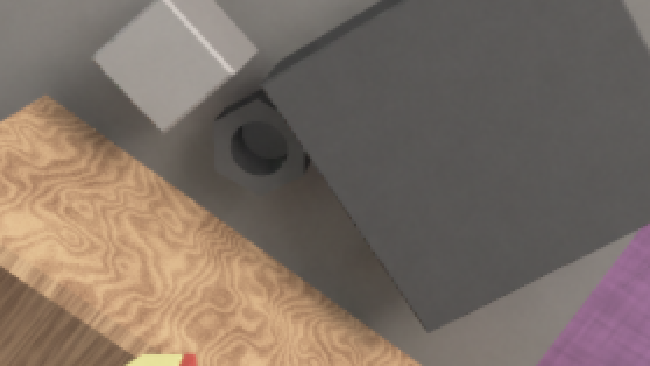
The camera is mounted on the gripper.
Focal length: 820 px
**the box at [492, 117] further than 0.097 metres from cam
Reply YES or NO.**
YES.

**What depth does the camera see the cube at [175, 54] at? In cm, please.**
Approx. 21.6 centimetres.

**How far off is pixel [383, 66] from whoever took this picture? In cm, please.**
Approx. 20.9 centimetres.

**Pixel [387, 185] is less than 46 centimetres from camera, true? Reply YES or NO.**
YES.

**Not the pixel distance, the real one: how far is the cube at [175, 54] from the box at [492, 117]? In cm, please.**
Approx. 8.3 centimetres.

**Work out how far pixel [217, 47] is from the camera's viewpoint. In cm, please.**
Approx. 21.7 centimetres.

